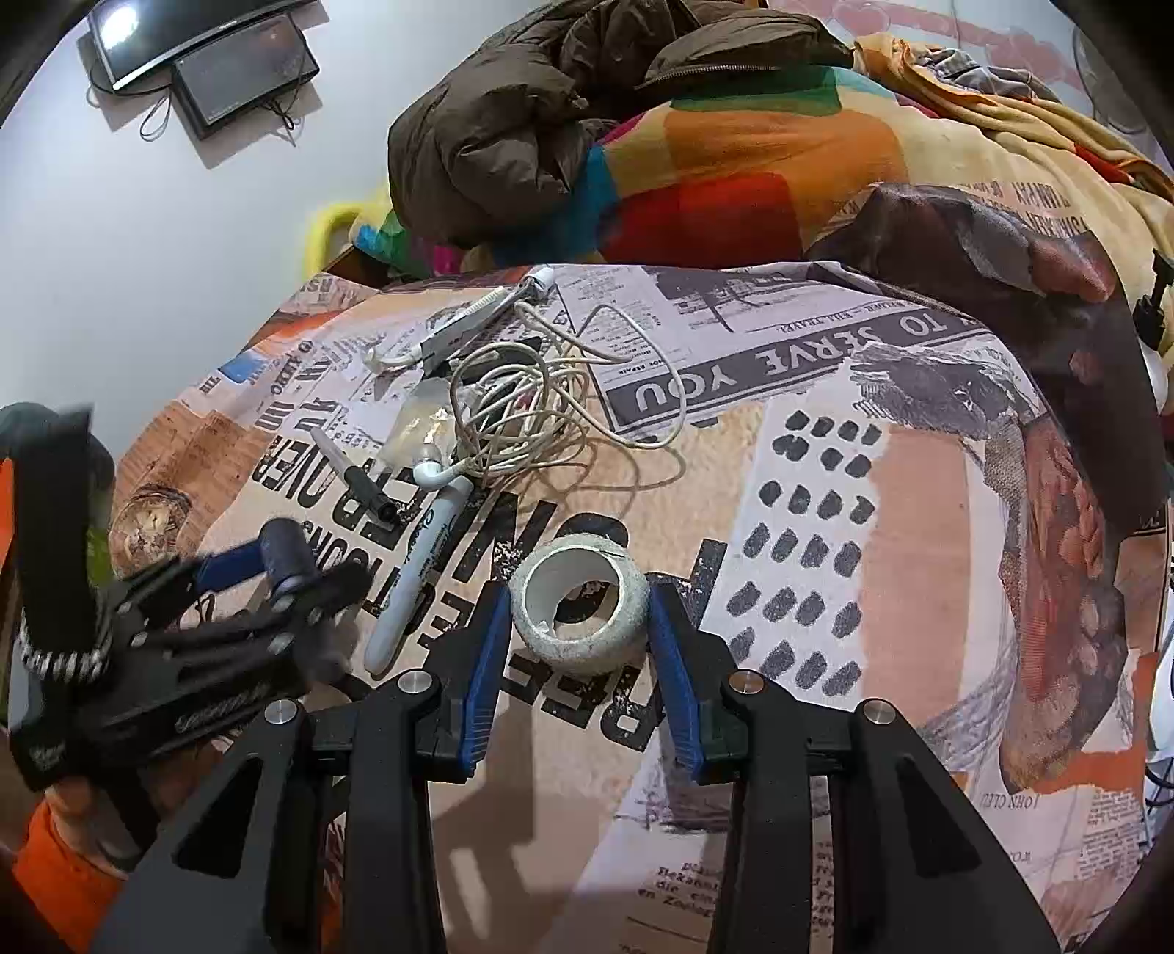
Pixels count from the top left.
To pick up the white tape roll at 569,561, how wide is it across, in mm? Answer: 36 mm
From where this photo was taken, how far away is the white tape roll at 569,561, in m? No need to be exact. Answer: 0.12 m
